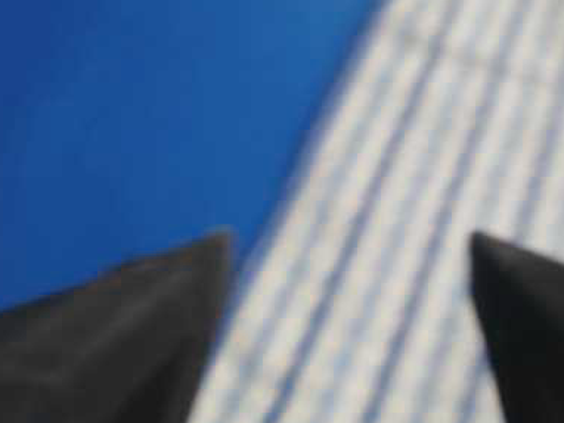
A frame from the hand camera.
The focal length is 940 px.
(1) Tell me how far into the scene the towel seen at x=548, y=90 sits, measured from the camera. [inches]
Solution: The camera is 14.3 inches from the towel seen at x=548, y=90.
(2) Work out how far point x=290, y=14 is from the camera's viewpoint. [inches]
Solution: It's roughly 15.4 inches from the lens.
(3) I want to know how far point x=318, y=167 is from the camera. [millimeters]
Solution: Point x=318, y=167 sits about 346 millimeters away.
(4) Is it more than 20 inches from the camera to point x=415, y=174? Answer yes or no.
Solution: no
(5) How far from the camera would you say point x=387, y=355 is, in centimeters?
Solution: That's 30.4 centimeters.
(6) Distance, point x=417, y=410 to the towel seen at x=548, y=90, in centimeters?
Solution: ~14.5 centimeters
